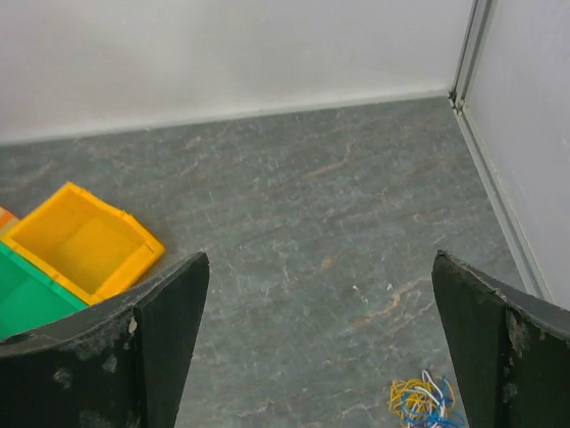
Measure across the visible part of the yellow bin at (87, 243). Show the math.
Actual size ≈ 11.9 cm
Edge pixels: (57, 280), (111, 206)
Size in the image = √((111 − 57)² + (280 − 206)²) = 92 px
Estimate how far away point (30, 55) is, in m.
0.664
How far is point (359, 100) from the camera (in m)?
0.778
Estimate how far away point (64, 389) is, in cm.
6.7
